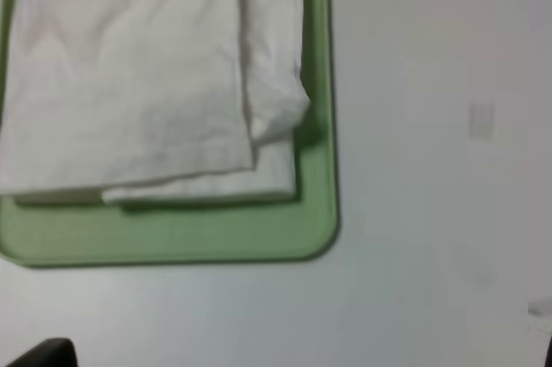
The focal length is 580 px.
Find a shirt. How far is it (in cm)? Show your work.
Pixel: (141, 96)
Opposite edges: (6, 97), (243, 97)
Size in pixels = 243 - 6 = 237 px
True size: about 18.7 cm
Distance = focal length * true size / size in pixels = 580 * 18.7 / 237 = 45.8 cm
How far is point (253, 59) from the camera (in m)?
0.444
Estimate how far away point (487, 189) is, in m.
0.432
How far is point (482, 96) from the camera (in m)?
0.446
